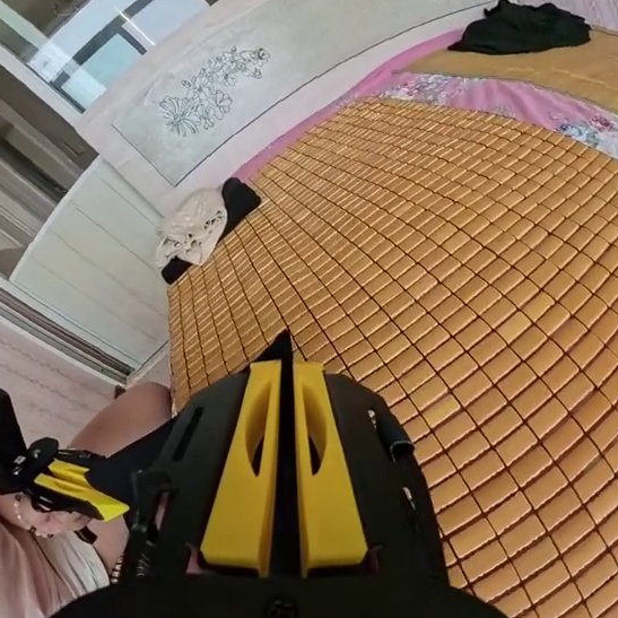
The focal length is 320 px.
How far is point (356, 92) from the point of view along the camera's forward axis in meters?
1.092

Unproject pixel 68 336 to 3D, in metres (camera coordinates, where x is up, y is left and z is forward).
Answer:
(-0.114, 1.416, 1.535)

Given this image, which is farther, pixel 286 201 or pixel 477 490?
pixel 286 201

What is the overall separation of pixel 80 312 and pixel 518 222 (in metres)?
1.911

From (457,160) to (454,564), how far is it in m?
0.634

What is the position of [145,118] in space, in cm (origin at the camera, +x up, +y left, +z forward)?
(74.4, 58.9, 99.5)

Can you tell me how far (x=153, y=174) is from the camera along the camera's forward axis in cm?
111.7

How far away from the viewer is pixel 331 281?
20.71 inches

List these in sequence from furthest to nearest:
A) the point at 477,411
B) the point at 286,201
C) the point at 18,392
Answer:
the point at 18,392
the point at 286,201
the point at 477,411

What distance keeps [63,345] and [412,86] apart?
2.111 metres

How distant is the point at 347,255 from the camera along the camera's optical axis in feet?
1.784

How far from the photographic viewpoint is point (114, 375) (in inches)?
69.87

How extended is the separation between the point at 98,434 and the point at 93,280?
126.3cm

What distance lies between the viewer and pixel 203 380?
53.4 centimetres

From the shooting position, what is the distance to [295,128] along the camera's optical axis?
1137mm

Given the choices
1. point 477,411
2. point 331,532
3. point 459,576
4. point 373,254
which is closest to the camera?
point 331,532

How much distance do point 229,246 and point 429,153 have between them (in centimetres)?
52.1

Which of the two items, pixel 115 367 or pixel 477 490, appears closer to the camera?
pixel 477 490

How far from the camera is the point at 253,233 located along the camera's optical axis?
770 millimetres

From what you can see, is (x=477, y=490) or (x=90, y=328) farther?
(x=90, y=328)

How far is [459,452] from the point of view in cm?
28.5

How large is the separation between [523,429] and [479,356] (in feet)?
0.318

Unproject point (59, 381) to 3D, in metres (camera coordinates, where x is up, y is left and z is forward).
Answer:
(-0.365, 1.421, 1.421)
